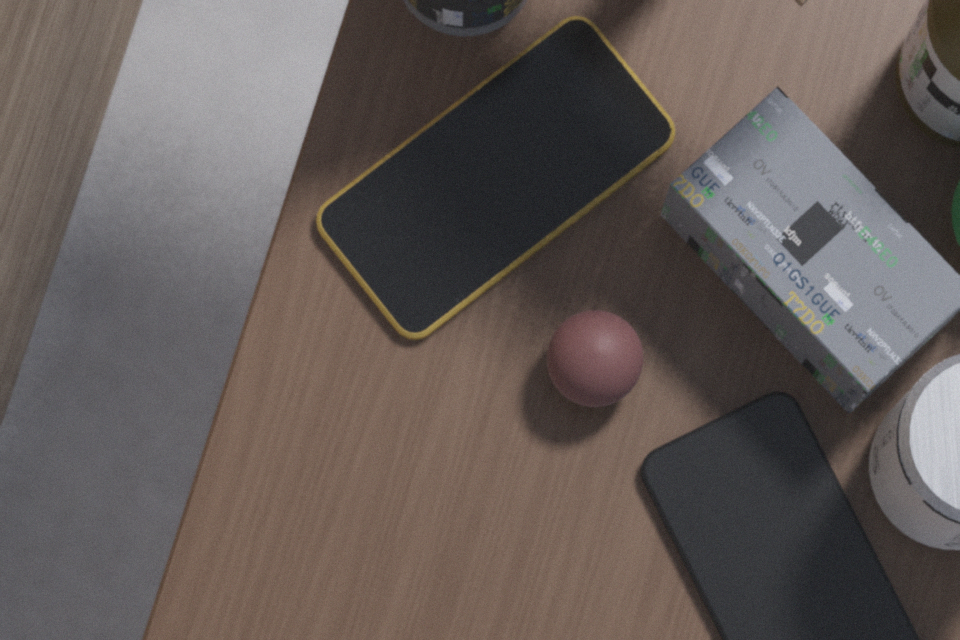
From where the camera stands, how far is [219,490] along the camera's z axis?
1.503 metres

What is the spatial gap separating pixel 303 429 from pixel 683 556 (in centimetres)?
17.9

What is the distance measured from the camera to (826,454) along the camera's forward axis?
150.8 cm

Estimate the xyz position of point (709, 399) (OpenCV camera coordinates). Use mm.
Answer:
(103, 36, 1512)

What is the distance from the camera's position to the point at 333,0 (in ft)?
8.050

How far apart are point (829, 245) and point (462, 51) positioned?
0.201 metres

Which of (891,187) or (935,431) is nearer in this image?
(935,431)

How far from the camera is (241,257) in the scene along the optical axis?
7.948 ft

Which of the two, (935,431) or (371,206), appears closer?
(935,431)

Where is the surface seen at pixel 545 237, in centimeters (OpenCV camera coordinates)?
(2.9, -3.7, 151.5)

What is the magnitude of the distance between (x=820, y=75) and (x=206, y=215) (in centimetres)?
95.9

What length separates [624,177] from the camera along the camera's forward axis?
151.9cm

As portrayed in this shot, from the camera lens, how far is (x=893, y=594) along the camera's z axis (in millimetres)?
1490

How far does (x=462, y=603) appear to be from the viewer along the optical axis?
149.6cm

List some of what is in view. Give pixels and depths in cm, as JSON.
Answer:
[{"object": "ball", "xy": [595, 358], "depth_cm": 147.1}, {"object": "box", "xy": [813, 249], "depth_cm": 145.1}]

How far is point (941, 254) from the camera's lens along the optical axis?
4.997 ft

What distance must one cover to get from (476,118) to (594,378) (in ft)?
0.449
